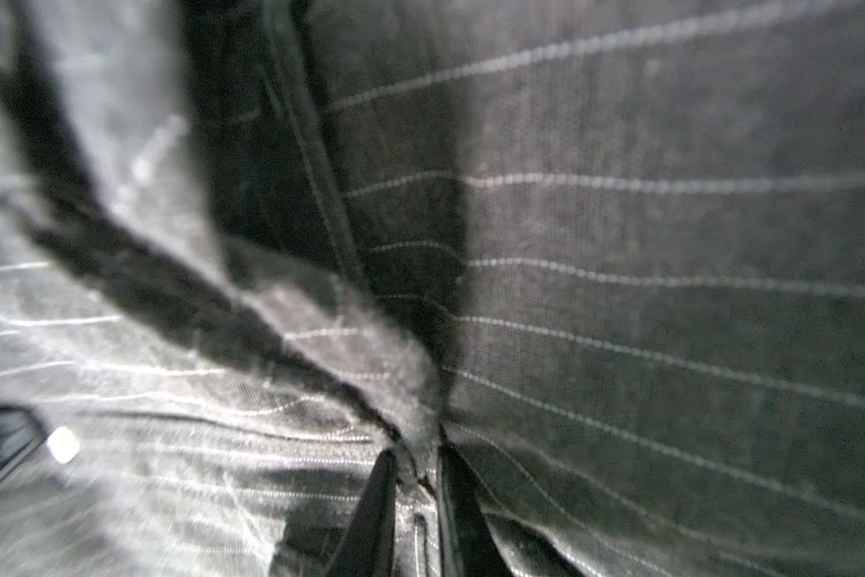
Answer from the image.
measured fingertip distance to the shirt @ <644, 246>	0.08 m
